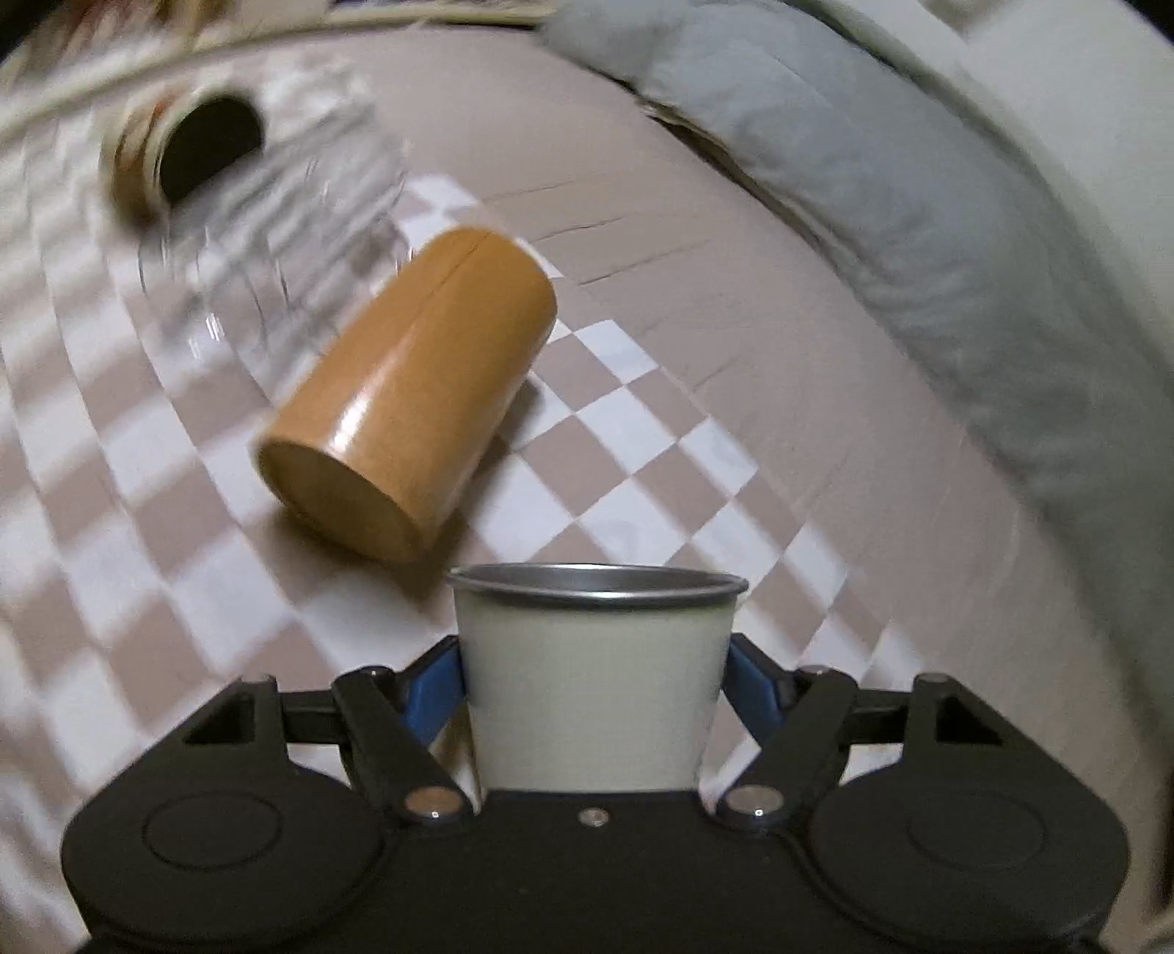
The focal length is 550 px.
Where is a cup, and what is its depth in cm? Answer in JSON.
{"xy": [593, 671], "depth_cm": 10.5}
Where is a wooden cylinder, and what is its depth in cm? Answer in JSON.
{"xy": [376, 445], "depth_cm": 14.5}
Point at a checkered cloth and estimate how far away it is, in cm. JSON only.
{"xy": [156, 574], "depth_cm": 15.3}
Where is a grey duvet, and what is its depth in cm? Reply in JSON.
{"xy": [935, 223], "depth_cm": 59.0}
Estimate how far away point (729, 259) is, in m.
0.555
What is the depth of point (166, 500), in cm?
16.5
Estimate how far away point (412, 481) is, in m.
0.151
